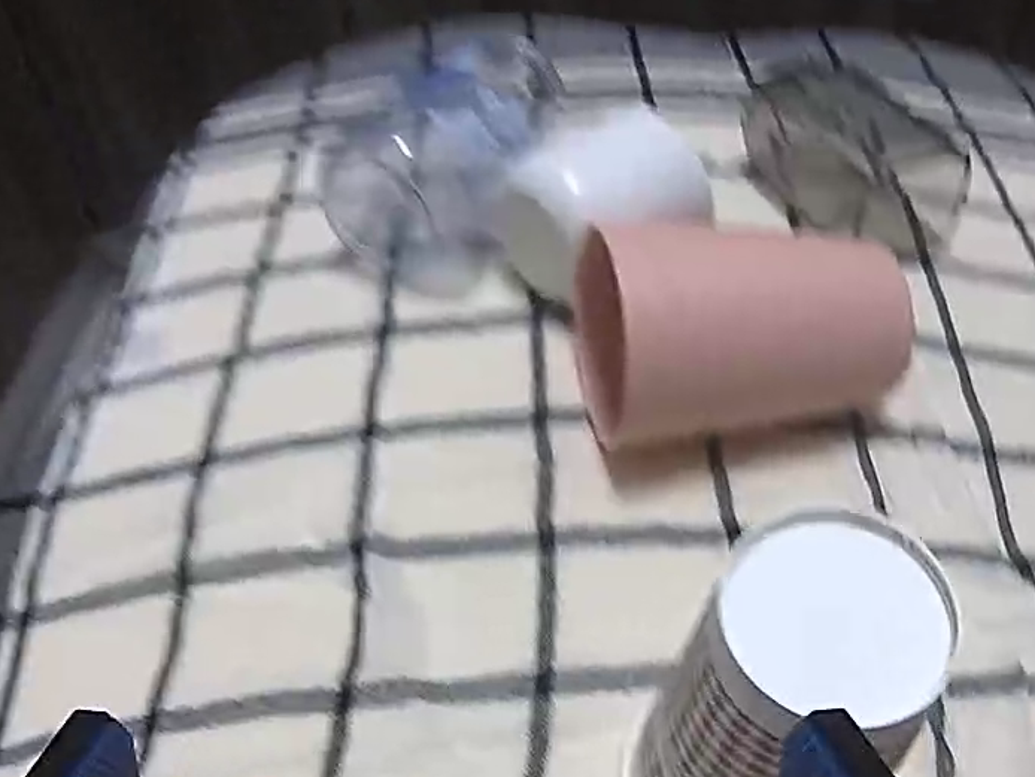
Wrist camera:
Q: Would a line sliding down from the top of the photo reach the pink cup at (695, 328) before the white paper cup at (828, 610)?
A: yes
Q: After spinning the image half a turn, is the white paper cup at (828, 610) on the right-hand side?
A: no
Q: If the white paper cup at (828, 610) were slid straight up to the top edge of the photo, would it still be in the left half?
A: no
